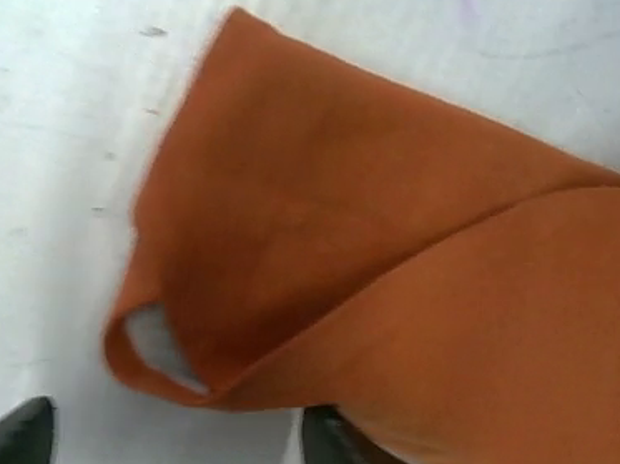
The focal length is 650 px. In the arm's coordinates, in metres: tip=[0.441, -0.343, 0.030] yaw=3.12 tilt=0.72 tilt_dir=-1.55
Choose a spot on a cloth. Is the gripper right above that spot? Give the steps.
Cloth: pixel (512, 310)
Going straight down, the gripper lands at: (182, 395)
Gap right in the picture ≈ 0.080 m
Gap up in the picture ≈ 0.022 m
Picture right, in the arm's axes = (cos(yaw), sin(yaw)) = (cos(3.12), sin(3.12)) = (-1.000, 0.022)
Picture up, in the arm's axes = (-sin(yaw), cos(yaw)) = (-0.022, -1.000)
Move = gap right × picture right + gap up × picture up = 0.080 × (-1.000, 0.022) + 0.022 × (-0.022, -1.000) = (-0.080, -0.020) m
Target = tip + move = (0.441, -0.343) + (-0.080, -0.020) = (0.361, -0.363) m
Distance to move = √((-0.080)² + (-0.020)²) = 0.082 m
Lined up (within 0.02 m)? 0.082 ≥ 0.02, so no
